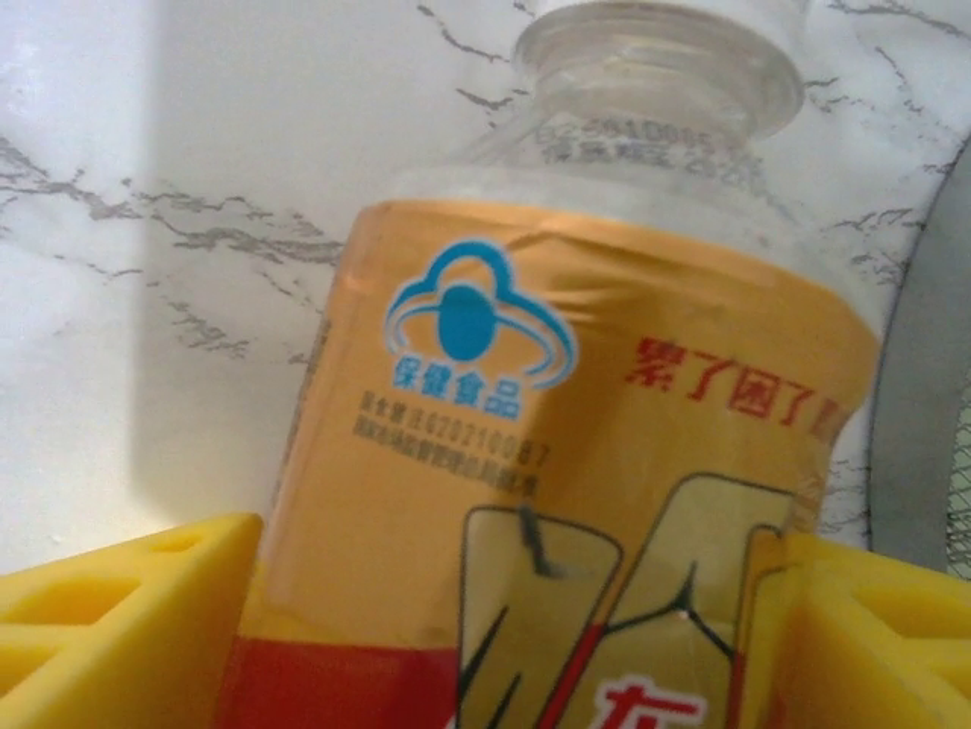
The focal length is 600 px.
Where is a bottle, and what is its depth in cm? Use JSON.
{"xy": [592, 372], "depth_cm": 5.8}
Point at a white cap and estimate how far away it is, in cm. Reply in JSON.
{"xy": [786, 23], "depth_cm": 10.4}
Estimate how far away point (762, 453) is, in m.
0.06
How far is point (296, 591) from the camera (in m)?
0.06
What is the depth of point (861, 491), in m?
0.12
